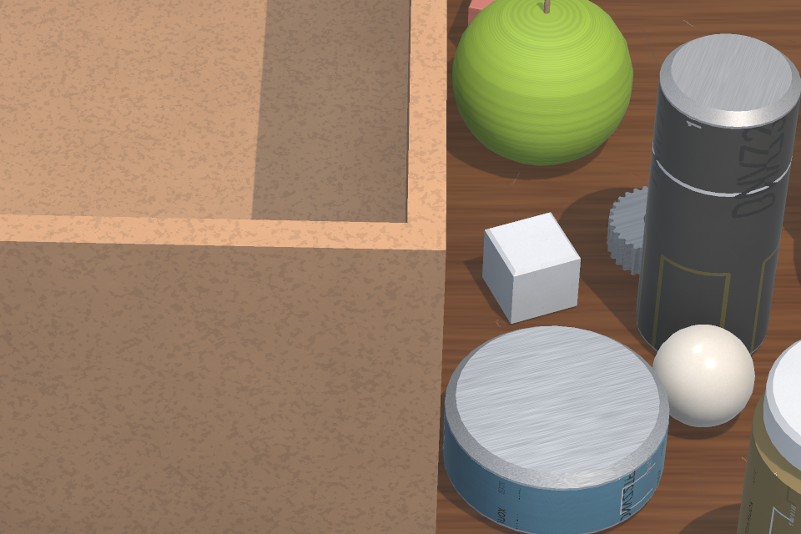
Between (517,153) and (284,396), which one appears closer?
(284,396)

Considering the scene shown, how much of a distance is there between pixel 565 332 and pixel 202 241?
0.692 feet

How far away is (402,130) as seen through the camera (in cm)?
129.4

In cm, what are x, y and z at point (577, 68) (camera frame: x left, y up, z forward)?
(-7.3, 8.2, 123.7)

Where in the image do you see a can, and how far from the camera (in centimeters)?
(717, 188), 112.7 centimeters

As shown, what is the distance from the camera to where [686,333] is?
1159 millimetres

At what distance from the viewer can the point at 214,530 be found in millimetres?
1096

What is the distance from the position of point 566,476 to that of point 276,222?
0.564 ft

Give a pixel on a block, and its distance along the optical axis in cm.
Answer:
[531, 268], 119.6 cm

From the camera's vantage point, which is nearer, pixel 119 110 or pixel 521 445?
pixel 521 445

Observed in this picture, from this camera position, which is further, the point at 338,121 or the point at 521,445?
the point at 338,121

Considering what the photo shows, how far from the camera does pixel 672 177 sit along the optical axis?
3.725 ft

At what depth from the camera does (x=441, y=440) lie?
3.830 ft

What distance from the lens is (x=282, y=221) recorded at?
100.6cm

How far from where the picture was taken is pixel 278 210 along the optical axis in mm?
1257

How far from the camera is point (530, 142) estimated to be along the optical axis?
1.248 meters

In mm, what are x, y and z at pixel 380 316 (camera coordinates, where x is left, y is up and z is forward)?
(7, -17, 1019)

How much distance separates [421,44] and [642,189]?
0.206m

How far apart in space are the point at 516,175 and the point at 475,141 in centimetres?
2.8
